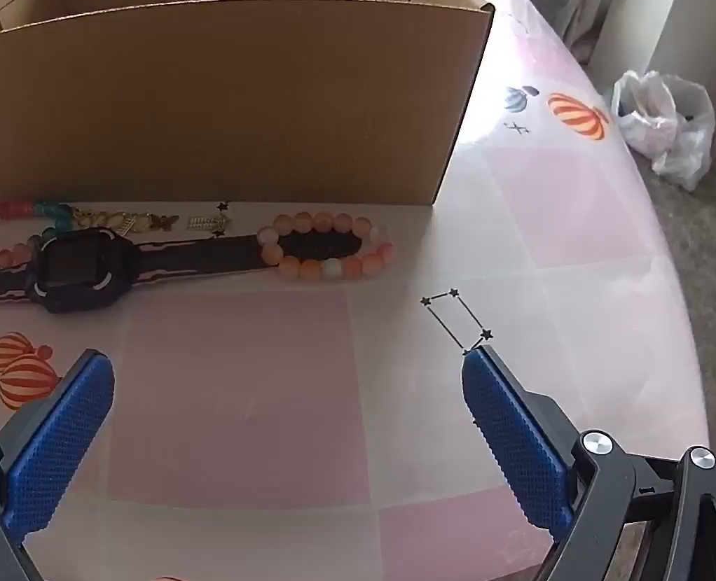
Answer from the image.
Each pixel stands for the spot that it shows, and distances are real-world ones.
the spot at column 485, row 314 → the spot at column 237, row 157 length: 13.9 centimeters.
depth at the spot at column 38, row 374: 15.1 centimeters.
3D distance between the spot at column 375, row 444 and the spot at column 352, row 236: 9.8 centimeters.
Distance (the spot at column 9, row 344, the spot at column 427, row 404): 19.6 centimeters.
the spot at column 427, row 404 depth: 17.0 centimeters.
